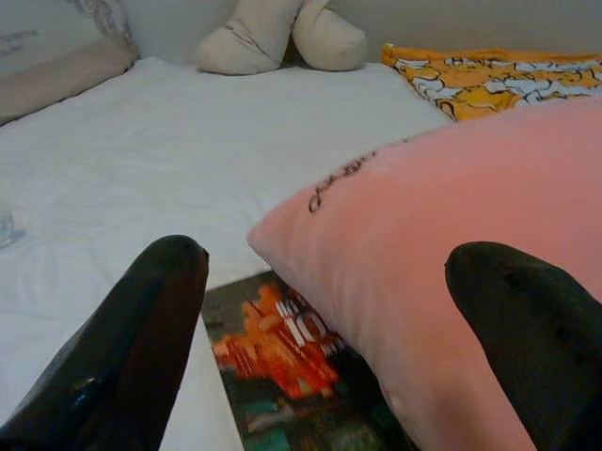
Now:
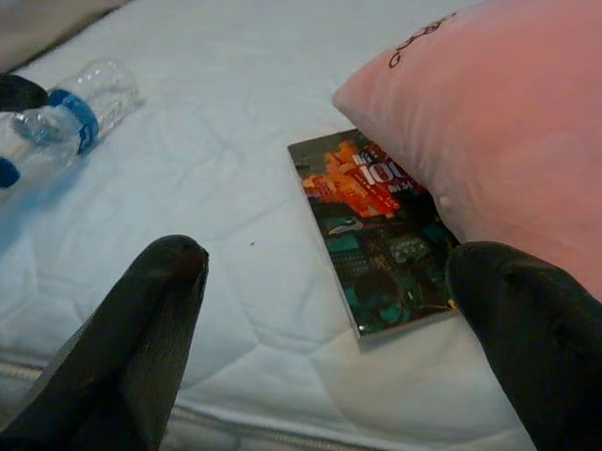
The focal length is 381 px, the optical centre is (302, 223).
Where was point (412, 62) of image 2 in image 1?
[335, 209]
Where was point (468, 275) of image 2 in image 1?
on the gripper
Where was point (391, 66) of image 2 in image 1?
[311, 210]
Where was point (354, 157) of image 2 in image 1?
[277, 306]
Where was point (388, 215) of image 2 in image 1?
[325, 392]
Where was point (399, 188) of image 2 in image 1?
[334, 348]
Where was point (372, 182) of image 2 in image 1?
[301, 342]
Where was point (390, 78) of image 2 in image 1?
[312, 225]
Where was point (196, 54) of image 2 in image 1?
[97, 177]
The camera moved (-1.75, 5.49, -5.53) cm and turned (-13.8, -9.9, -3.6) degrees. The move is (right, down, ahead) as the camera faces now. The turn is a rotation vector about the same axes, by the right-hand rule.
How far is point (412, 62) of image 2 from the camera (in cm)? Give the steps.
In image 1: (335, 209)
Lens distortion: small
Without the rotation = (335, 209) rotated by (13.8, 9.9, 3.6) degrees = (410, 117)
Parallax in y = 117 - 62 = 55 px
Pixels from centre = 117 - 223 = -106 px
Depth = (focal length × move down - pixels from centre × move ahead) / parallax = (381 × 5.49 - (-106) × (-5.53)) / 55 = (2091.69 - 586.18) / 55 = 1505.51 / 55 = 27.4 cm
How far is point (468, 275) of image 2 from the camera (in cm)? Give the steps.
In image 1: it moves with the camera, so can't triangulate
Estimated depth ≈ 9.1 cm
